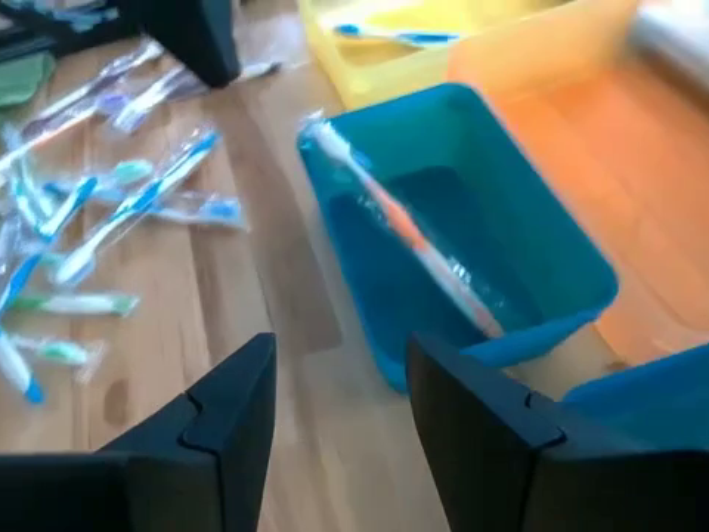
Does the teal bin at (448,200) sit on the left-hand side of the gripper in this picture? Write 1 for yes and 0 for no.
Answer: 0
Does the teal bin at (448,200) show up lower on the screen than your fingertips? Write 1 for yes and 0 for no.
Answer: 0
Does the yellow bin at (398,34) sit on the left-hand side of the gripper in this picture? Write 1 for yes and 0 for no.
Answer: 0
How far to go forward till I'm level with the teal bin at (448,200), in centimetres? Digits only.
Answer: 25.0
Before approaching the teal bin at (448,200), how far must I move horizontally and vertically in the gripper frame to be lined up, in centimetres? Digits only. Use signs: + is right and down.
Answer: (9.5, 2.3)
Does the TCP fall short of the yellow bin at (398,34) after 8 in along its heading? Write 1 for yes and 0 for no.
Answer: 1
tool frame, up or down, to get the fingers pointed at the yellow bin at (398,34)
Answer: up
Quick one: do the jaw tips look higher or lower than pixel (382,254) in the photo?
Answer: lower
